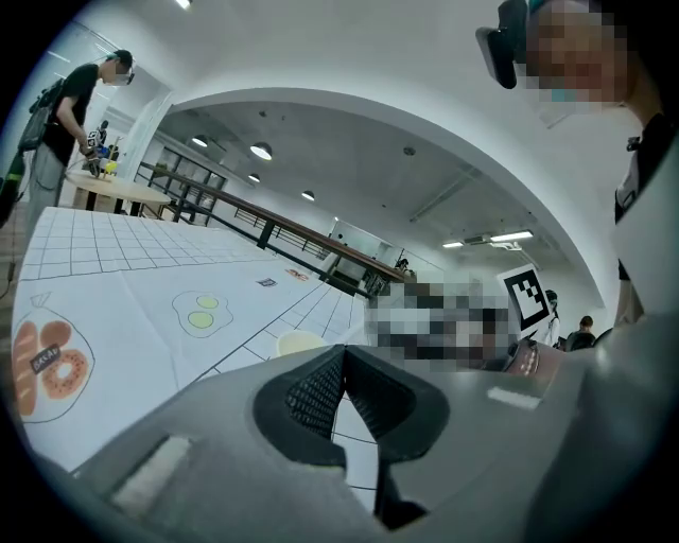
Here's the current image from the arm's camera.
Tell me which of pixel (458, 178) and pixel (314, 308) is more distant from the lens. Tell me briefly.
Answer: That's pixel (458, 178).
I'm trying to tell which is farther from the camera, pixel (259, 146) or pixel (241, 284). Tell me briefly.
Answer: Probably pixel (259, 146).
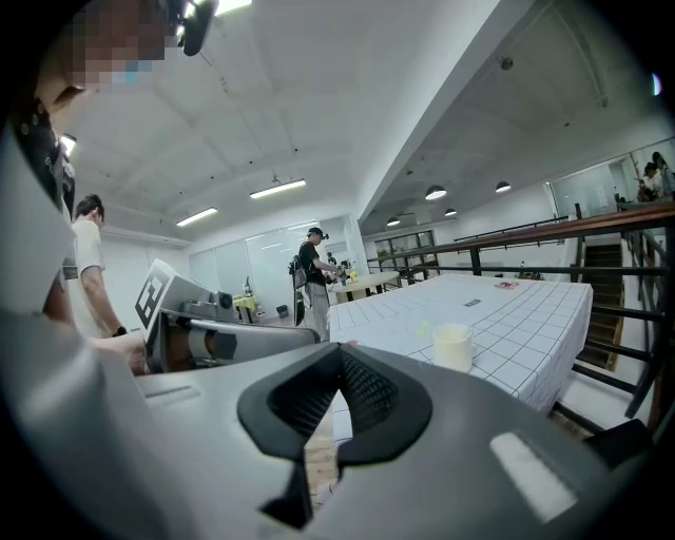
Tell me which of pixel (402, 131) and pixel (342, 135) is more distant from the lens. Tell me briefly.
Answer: That's pixel (342, 135).
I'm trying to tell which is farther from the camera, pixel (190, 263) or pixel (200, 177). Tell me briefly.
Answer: Probably pixel (190, 263).
